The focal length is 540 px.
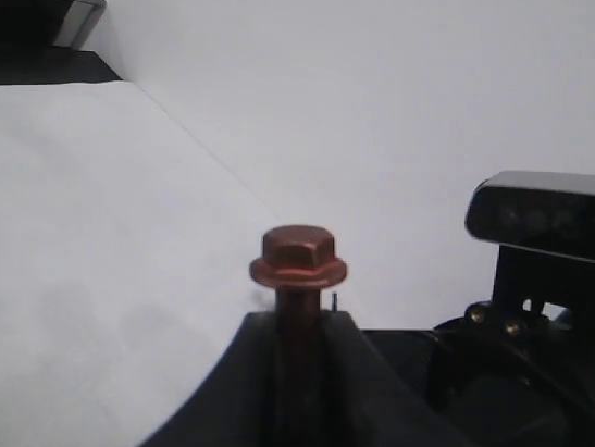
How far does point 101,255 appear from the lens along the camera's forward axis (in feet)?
1.561

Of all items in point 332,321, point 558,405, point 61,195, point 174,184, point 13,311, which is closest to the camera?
point 332,321

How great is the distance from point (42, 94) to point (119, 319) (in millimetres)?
302

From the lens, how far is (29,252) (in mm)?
425

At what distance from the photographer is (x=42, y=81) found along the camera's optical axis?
0.615 meters

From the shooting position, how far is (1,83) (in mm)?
560

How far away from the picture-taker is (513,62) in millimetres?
567

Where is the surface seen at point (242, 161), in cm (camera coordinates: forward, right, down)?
(71.9, -7.5, -8.4)

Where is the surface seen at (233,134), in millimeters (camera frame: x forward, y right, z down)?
(713, -86, -119)

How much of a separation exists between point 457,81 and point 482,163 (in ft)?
0.317

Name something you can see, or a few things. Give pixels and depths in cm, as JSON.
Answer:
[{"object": "copper bolt", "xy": [298, 260], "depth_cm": 10.4}]

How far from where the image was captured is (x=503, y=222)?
22.1 centimetres

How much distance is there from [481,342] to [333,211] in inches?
19.99

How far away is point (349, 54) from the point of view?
627 mm

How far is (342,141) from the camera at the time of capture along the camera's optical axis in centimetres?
66.0

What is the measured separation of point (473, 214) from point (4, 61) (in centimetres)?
56.6

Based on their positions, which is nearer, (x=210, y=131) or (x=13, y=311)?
(x=13, y=311)

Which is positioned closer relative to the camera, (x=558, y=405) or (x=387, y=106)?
(x=558, y=405)
